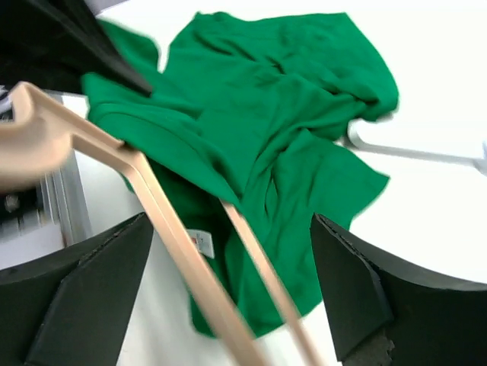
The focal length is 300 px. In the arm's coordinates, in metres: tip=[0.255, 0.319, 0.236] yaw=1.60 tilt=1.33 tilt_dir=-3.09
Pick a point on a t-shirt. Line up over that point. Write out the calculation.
T-shirt: at (281, 114)
Where the gripper would land: (257, 280)
Error right in the picture ≈ 0.038 m
Error up in the picture ≈ 0.212 m
Picture right, in the arm's axes = (cos(yaw), sin(yaw)) = (cos(1.60), sin(1.60)) = (-0.029, 1.000)
Picture up, in the arm's axes = (-sin(yaw), cos(yaw)) = (-1.000, -0.029)
Move = error right × picture right + error up × picture up = 0.038 × (-0.029, 1.000) + 0.212 × (-1.000, -0.029) = (-0.213, 0.032) m
Target = tip + move = (0.255, 0.319) + (-0.213, 0.032) = (0.042, 0.351) m
Distance to move = √((-0.213)² + 0.032²) = 0.215 m
Lined up before moving (within 0.02 m)? 0.215 ≥ 0.02, so no
